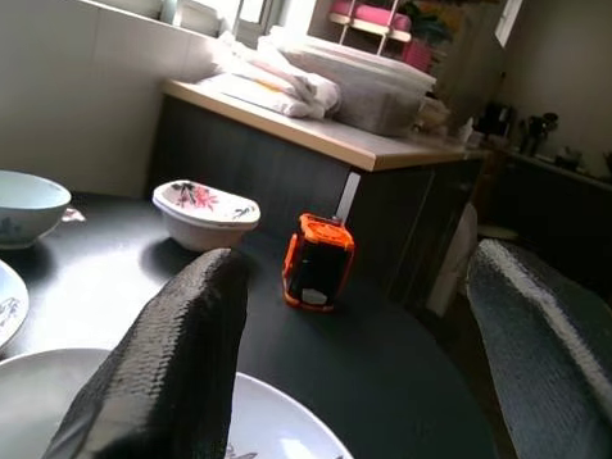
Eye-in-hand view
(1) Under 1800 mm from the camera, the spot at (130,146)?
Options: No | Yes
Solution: Yes
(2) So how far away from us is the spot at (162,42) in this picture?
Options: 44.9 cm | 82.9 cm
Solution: 82.9 cm
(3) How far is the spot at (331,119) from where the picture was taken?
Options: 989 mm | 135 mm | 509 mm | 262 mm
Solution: 989 mm
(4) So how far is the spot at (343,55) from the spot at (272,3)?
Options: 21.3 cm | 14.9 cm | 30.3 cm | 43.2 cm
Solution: 30.3 cm
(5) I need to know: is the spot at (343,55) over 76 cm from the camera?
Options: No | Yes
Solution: Yes
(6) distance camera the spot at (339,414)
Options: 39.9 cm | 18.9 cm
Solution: 39.9 cm
